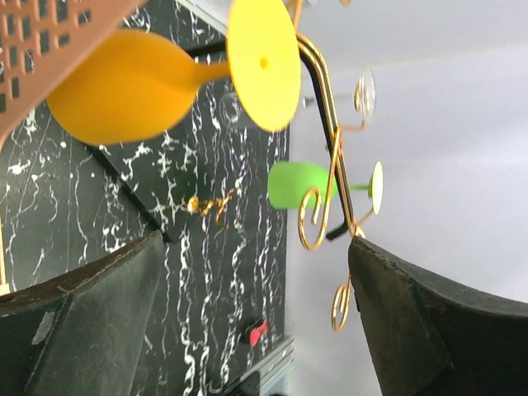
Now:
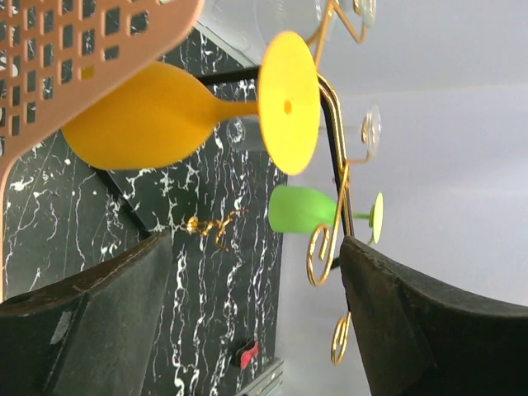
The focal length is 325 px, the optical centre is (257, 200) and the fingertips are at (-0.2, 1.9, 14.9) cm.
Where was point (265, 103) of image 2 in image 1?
[236, 57]
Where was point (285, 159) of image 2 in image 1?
[264, 117]
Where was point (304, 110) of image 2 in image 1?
[283, 65]
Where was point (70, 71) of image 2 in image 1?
[47, 41]
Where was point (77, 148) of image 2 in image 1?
[67, 125]
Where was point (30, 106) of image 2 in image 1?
[14, 81]
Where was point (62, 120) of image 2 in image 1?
[42, 92]
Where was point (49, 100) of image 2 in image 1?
[30, 73]
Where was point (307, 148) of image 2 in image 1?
[289, 105]
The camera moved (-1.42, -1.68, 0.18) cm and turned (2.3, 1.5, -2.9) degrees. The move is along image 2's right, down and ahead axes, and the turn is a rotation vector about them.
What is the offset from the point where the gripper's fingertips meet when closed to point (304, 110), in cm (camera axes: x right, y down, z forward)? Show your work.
In image 1: (283, 65)
Lens distortion: small
With the camera's turn undone = (283, 65) rotated by (-2.3, -1.5, 2.9) degrees = (280, 82)
Shift in y = 82 - 110 = -28 px
Pixels from centre = 82 - 200 = -118 px
Depth = (focal length · move down - pixels from centre · move ahead) / shift = (325 · (-1.68) - (-118) · 0.18) / (-28) = (-546 - (-21.24)) / (-28) = -524.76 / (-28) = 18.7 cm
Right of the camera = (x - centre x) · depth / focal length = (304 - 257) · 18.7 / 325 = 2.7 cm
Down from the camera = (y - centre y) · depth / focal length = (110 - 200) · 18.7 / 325 = -5.2 cm
From the fingertips = (right, down, depth) - fingertips = (2.7, -5.2, 18.7) - (-0.2, 1.9, 14.9) = (2.9, -7.1, 3.8) cm
Between the fingers? no
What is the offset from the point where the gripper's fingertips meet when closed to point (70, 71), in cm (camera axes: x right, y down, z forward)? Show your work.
In image 1: (47, 41)
Lens distortion: small
With the camera's turn undone = (47, 41) rotated by (-2.3, -1.5, 2.9) degrees = (47, 44)
Shift in y = 44 - 71 = -27 px
Pixels from centre = 44 - 200 = -156 px
Depth = (focal length · move down - pixels from centre · move ahead) / shift = (325 · (-1.68) - (-156) · 0.18) / (-27) = (-546 - (-28.08)) / (-27) = -517.92 / (-27) = 19.2 cm
Right of the camera ≈ -11.2 cm
Down from the camera ≈ -7.7 cm
From the fingertips = (right, down, depth) - fingertips = (-11.2, -7.7, 19.2) - (-0.2, 1.9, 14.9) = (-11.0, -9.6, 4.3) cm
Between the fingers? no
